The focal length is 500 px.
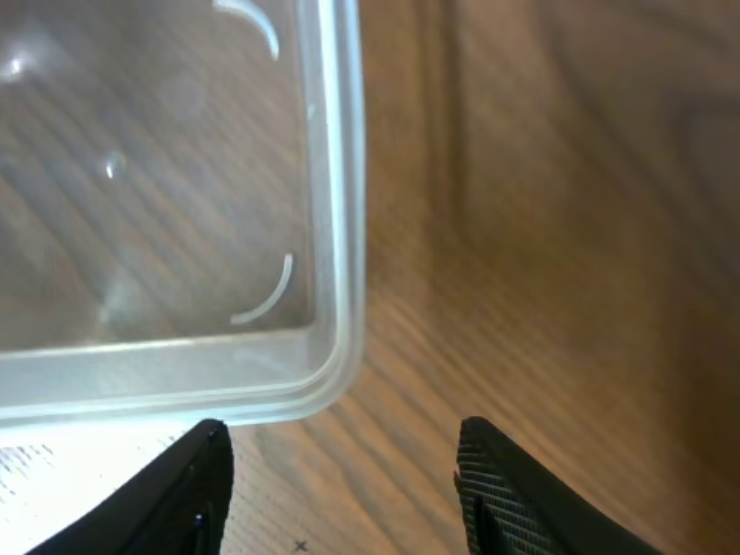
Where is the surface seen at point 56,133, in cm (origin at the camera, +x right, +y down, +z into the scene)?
(-13.9, -6.4, 21.1)

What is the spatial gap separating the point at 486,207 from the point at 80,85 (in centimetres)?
19.0

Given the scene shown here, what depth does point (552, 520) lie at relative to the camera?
0.060 metres

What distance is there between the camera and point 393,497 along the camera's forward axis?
0.731 feet

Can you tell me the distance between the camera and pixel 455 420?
0.743ft

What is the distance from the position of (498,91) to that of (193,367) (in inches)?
7.30

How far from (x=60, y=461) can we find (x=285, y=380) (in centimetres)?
10.4

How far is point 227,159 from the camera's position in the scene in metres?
0.218

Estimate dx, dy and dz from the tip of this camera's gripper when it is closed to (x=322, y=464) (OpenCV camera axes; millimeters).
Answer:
(-14, 48, 125)

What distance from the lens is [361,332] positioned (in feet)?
0.731

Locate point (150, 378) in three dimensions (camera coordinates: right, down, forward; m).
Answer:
(-0.096, 0.044, 0.213)

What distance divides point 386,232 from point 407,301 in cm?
3.2

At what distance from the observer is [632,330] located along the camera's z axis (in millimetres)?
236

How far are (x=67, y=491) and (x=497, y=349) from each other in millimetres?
199

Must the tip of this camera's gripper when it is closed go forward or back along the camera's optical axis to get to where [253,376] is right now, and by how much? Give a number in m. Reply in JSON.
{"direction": "forward", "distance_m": 0.123}

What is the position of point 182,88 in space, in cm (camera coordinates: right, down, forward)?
(-8.4, -8.4, 21.7)

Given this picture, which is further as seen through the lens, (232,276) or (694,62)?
(694,62)

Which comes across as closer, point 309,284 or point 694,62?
point 309,284

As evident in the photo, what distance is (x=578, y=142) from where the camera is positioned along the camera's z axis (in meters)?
0.236

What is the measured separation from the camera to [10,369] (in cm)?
20.7

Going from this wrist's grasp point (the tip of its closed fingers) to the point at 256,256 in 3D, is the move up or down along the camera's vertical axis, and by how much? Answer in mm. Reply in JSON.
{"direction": "up", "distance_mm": 44}

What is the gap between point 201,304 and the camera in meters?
0.216

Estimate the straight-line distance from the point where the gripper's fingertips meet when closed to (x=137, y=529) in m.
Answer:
0.045

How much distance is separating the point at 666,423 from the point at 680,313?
0.166 feet
